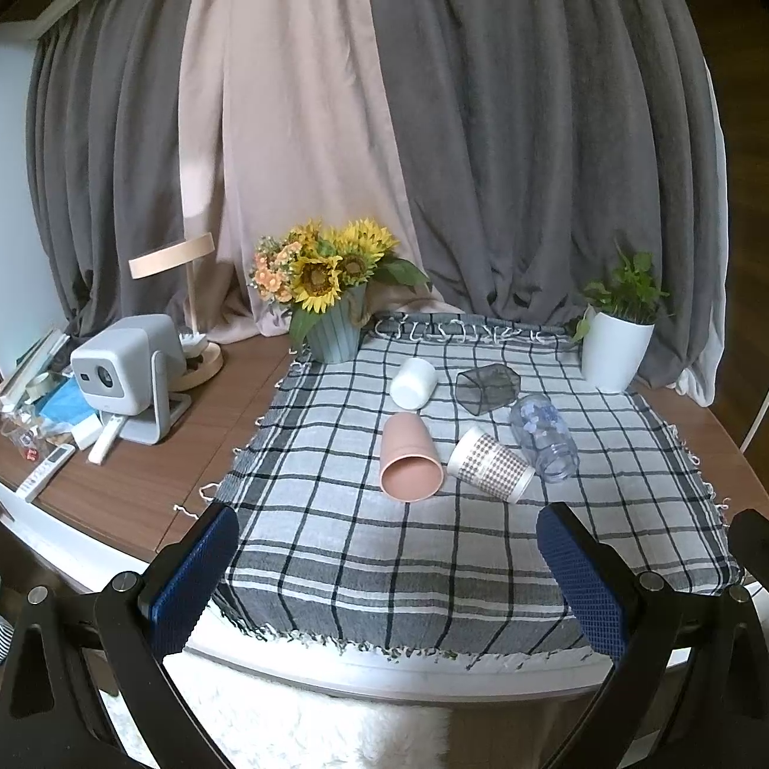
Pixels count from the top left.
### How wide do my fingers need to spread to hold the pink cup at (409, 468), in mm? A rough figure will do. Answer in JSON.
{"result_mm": 65}

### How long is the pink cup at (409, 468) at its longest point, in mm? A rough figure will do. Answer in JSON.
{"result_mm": 115}

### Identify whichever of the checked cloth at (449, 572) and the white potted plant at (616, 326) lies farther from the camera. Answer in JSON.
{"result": "white potted plant"}

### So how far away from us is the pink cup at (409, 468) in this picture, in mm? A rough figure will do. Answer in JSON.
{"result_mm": 441}

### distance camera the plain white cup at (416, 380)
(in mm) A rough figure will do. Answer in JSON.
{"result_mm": 558}

